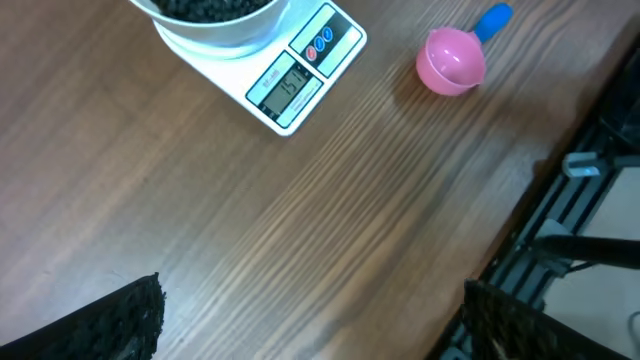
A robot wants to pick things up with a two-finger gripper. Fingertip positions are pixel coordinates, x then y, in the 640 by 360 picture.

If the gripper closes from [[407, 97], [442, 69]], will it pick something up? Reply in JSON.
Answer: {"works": true}

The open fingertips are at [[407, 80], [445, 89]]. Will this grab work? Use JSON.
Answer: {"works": false, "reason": "finger_hits_object"}

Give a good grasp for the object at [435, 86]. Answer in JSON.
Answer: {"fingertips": [[405, 54], [456, 107]]}

